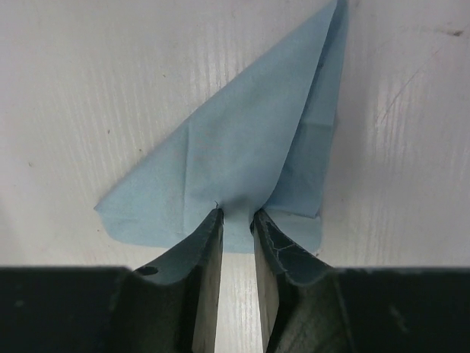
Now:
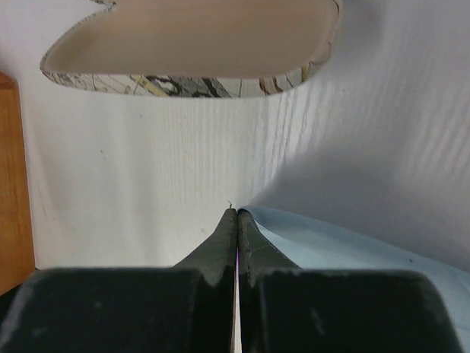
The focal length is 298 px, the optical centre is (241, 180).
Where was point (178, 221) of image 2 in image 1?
[3, 165]
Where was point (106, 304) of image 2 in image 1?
on the gripper
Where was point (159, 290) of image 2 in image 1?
on the gripper
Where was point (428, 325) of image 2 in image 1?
on the gripper
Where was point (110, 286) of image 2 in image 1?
on the gripper
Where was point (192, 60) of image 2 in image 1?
out of view
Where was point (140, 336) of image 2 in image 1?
on the gripper
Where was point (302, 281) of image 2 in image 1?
on the gripper
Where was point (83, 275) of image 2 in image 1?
on the gripper
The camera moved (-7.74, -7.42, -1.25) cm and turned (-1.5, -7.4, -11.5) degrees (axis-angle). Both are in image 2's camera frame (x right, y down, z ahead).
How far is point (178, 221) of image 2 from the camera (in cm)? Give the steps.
Match in image 1: (3, 165)
Lens distortion: small
Without the rotation = (3, 165) rotated by (1.5, 7.4, 11.5) degrees = (67, 119)
Disparity in x = 67 - 178 = -111 px
Pixels from centre = 67 - 241 = -174 px
Depth = (focal length * move right - pixels from centre * move ahead) / disparity = (298 * (-7.74) - (-174) * (-1.25)) / (-111) = (-2306.52 - 217.5) / (-111) = -2524.02 / (-111) = 22.7 cm
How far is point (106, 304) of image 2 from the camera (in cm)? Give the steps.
Match in image 1: it moves with the camera, so can't triangulate
Depth by eye ≈ 3.2 cm
